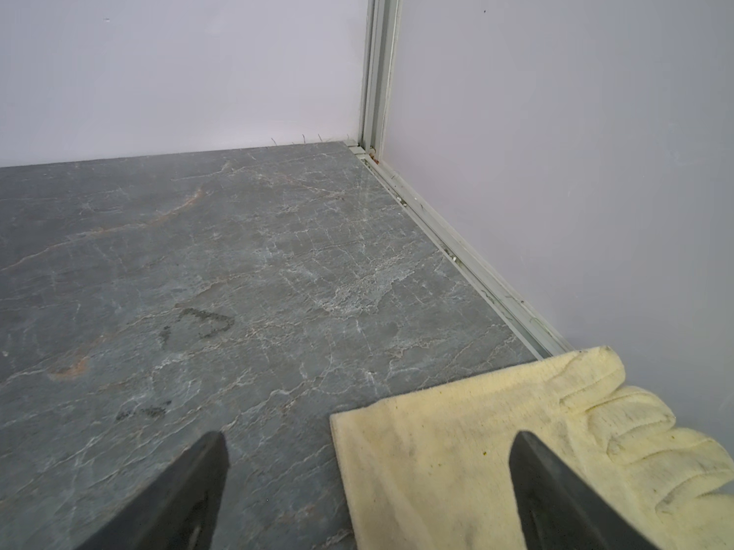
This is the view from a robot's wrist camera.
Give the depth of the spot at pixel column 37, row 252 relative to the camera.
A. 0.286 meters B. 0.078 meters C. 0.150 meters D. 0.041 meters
A.
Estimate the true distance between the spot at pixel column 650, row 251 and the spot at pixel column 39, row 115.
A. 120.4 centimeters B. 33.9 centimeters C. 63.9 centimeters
C.
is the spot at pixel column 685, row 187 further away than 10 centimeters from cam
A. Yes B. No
A.
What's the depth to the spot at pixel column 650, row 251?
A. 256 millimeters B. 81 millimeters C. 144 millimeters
A.
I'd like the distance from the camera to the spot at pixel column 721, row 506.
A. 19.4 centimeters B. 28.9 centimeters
A.
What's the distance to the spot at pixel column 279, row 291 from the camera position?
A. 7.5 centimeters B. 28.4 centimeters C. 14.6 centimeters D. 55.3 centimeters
B.
